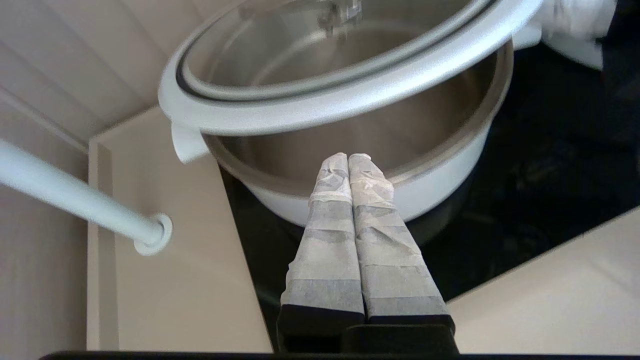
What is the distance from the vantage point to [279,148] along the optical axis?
0.42 meters

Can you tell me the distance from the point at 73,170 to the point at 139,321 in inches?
11.84

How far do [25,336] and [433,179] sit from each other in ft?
1.43

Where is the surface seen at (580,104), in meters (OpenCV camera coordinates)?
(0.310, -0.096, 0.384)

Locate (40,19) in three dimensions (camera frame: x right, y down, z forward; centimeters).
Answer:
(-36.0, -21.3, 41.4)

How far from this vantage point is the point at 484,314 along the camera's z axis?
12.00 inches

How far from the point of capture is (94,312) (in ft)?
1.16

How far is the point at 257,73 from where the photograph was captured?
45.3 cm

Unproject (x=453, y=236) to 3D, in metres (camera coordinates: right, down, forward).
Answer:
(0.142, 0.055, 0.345)

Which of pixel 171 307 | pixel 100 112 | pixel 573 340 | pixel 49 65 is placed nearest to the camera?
pixel 573 340

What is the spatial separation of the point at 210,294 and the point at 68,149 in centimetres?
37.6

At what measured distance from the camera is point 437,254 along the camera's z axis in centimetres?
34.0

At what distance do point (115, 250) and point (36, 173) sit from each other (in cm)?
16.2

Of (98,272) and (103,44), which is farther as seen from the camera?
(103,44)

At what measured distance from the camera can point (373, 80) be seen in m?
0.19

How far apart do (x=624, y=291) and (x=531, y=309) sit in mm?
80

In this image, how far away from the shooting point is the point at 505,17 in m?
0.18

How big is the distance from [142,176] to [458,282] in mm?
453

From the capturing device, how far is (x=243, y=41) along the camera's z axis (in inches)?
16.53

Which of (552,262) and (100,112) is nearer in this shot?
(552,262)

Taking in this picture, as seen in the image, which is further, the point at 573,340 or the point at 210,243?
the point at 210,243

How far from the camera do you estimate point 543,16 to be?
13.33 inches

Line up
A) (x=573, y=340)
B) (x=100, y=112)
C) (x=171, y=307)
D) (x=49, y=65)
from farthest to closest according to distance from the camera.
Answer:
(x=100, y=112) → (x=49, y=65) → (x=171, y=307) → (x=573, y=340)
